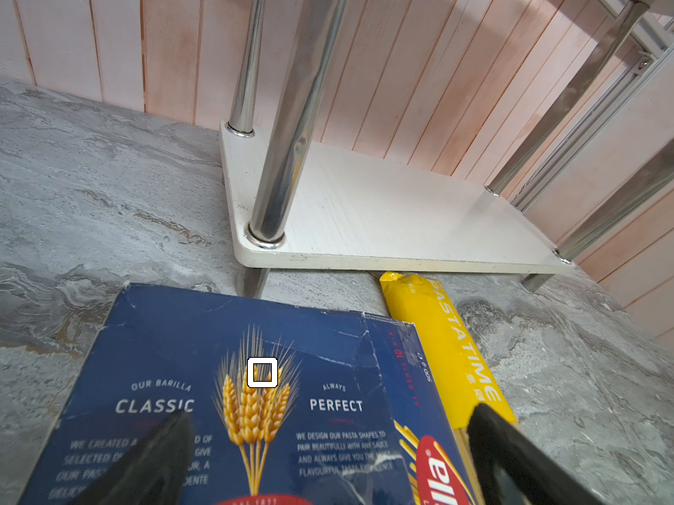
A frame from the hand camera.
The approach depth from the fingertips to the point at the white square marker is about 3.6 centimeters.
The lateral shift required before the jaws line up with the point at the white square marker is 3.3 centimeters to the left.
